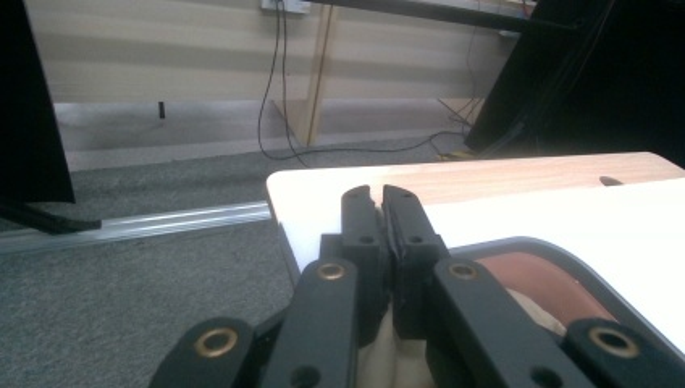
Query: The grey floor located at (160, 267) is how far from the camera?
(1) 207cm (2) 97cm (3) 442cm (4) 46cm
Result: 2
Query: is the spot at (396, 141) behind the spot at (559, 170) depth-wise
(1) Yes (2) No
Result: 1
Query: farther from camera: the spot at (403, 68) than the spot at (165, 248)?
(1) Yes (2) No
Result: 1
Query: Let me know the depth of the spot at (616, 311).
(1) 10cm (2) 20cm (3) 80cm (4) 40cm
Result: 2
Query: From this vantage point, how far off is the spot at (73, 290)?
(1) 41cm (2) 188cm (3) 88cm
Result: 3
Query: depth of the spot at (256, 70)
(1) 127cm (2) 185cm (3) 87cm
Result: 1
